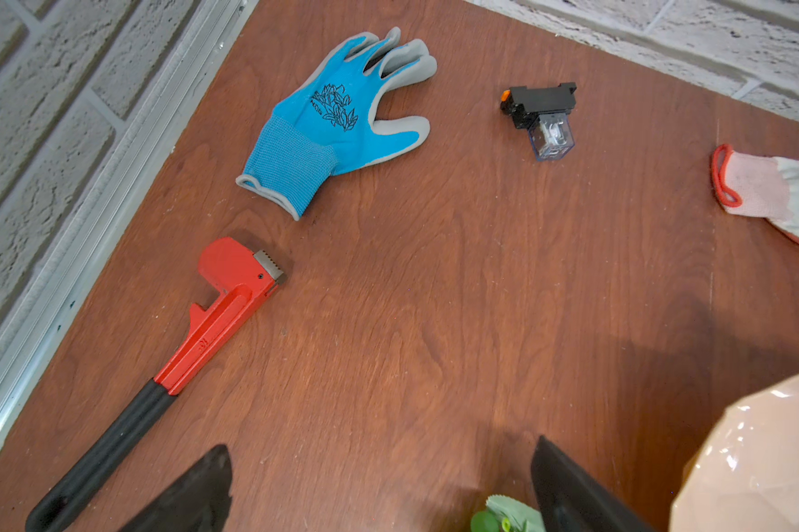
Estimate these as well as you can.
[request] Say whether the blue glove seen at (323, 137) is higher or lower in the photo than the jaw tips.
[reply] Higher.
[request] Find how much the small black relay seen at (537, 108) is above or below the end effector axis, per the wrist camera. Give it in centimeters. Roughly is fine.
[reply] Up by 9 cm.
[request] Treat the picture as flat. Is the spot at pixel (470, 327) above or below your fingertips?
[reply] Above.
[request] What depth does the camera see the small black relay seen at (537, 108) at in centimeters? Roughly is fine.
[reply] 30 cm.
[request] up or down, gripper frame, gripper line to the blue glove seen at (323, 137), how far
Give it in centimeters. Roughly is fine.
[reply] Up by 7 cm.
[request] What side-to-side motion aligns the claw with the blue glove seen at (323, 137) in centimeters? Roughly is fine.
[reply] Left by 6 cm.
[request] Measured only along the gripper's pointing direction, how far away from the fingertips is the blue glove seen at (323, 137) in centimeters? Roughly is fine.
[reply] 25 cm.
